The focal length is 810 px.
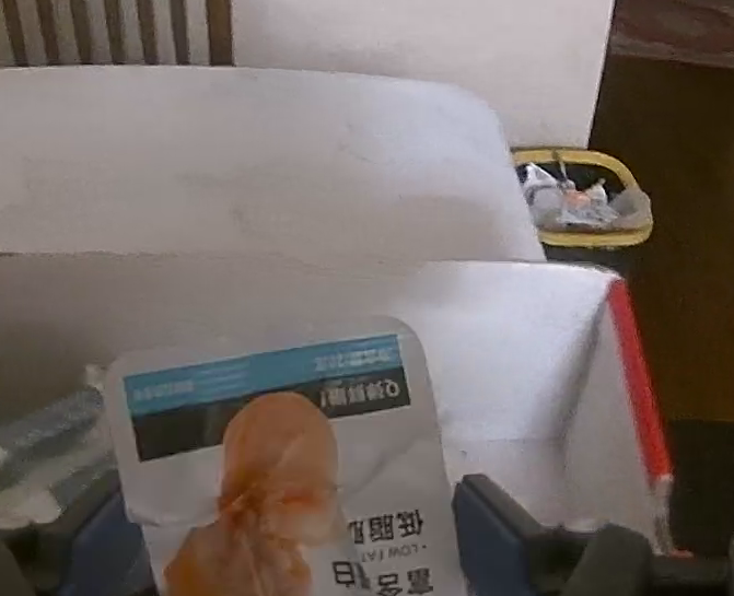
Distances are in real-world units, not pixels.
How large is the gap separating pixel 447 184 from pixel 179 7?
31.39 inches

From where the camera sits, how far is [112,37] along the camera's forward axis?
1161 millimetres

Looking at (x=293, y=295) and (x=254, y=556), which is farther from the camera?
(x=293, y=295)

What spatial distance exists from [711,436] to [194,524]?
72.5 centimetres

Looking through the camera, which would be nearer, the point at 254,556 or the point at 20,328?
the point at 254,556

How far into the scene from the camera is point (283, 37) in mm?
1207

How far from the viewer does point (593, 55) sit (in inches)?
48.19

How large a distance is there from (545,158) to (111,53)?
0.70 meters

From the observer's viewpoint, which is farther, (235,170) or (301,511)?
(235,170)

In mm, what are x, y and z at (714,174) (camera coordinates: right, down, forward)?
(803, -286, 1758)

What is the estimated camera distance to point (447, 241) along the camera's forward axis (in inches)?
18.51

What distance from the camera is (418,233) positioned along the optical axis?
1.554 feet

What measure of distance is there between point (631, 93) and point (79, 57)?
1.39m

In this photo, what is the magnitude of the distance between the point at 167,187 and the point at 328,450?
39.9cm

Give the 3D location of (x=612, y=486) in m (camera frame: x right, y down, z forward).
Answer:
(0.089, 0.067, 0.282)

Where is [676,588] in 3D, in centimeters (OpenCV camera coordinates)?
(3.6, 3.3, 8.5)

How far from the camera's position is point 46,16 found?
1112mm

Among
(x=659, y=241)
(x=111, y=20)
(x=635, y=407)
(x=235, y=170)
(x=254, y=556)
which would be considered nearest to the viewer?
(x=254, y=556)

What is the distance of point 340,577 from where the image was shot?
0.396 ft

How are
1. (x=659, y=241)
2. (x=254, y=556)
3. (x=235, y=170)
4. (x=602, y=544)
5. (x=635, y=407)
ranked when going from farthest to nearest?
(x=659, y=241) → (x=235, y=170) → (x=635, y=407) → (x=254, y=556) → (x=602, y=544)

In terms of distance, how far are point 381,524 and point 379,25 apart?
1.16 metres

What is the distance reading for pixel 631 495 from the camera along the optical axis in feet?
0.85

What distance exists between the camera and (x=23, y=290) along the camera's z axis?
0.29 metres
